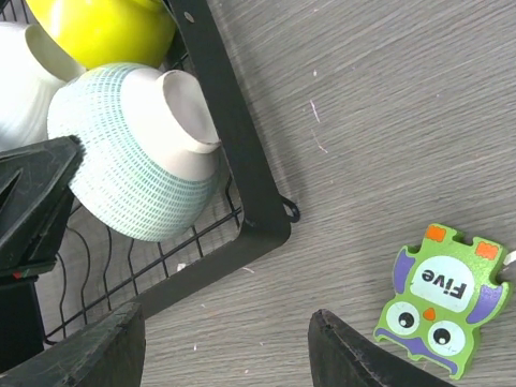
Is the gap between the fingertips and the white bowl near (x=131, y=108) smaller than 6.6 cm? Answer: No.
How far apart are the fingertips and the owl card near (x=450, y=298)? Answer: 13.5 cm.
